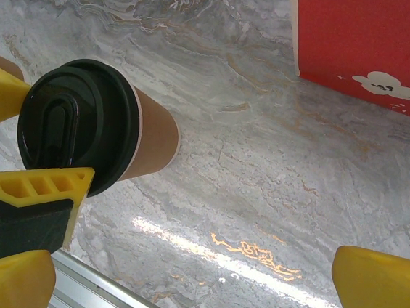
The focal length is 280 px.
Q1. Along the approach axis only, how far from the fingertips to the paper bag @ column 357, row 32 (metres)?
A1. 0.064 m

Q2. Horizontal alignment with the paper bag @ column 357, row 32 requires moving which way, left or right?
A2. Right

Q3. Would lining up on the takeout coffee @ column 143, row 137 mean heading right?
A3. Nope

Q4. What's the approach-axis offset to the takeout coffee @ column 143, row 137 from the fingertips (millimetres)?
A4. 97 mm

